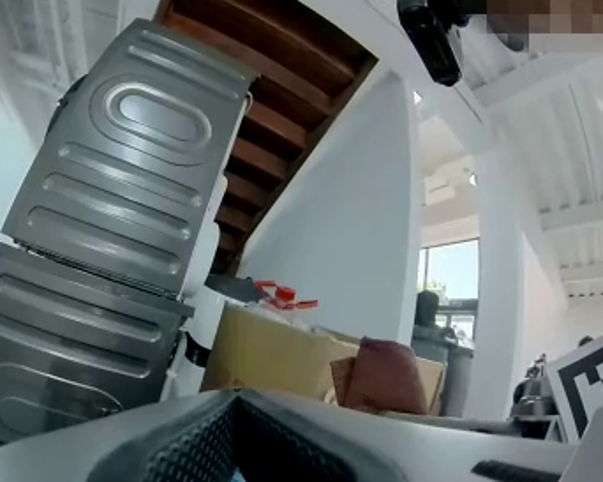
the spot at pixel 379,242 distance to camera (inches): 50.1
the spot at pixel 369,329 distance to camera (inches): 44.2
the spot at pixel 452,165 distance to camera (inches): 134.5
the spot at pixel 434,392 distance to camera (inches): 29.9
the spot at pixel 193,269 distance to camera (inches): 25.9
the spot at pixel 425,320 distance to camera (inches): 55.1
